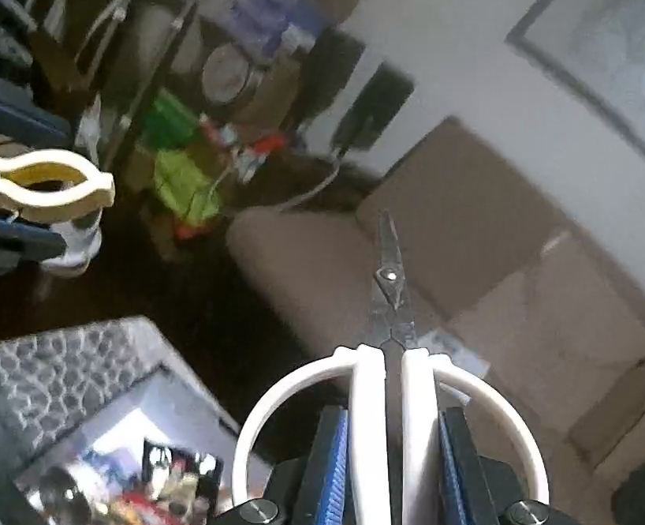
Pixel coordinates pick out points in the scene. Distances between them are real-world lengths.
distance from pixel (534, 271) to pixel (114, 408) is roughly 127.5 centimeters
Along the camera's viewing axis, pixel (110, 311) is 133.8 centimeters out.
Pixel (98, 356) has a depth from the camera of 69.9 centimeters.
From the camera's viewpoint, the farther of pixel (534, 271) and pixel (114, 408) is pixel (534, 271).
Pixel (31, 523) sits 38.3 centimeters from the camera.
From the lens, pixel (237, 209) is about 140.9 centimeters away.
